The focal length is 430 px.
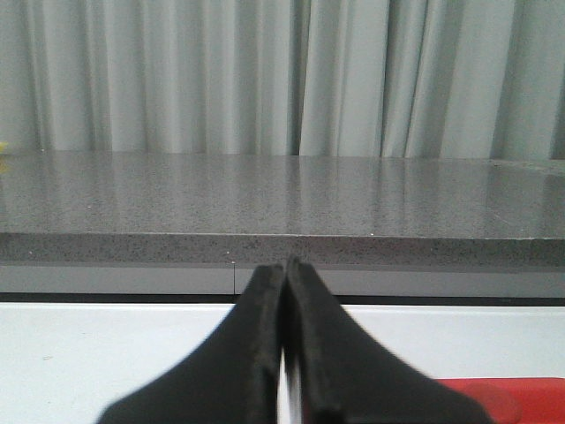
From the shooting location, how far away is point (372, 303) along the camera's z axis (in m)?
0.583

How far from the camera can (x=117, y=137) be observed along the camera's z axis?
3.643 feet

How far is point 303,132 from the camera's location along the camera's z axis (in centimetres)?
109.7

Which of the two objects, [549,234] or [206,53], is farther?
[206,53]

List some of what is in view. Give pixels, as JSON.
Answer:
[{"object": "red tray", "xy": [520, 394]}]

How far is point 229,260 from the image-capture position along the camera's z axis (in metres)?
0.564

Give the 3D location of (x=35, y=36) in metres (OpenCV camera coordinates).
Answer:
(-0.600, -0.377, 1.059)

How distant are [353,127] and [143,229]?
667 millimetres

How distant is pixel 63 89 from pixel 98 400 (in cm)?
89.5

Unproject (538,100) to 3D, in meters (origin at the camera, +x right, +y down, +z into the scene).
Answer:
(0.614, -0.222, 1.053)

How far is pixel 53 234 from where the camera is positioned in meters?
0.549

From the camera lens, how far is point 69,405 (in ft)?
1.295

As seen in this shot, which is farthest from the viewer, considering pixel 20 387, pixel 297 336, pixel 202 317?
pixel 202 317

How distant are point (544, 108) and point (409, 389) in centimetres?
118.7

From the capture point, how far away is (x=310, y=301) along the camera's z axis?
98mm

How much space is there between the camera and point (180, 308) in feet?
1.854

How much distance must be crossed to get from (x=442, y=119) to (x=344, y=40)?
12.32 inches

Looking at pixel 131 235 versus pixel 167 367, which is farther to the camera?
pixel 131 235
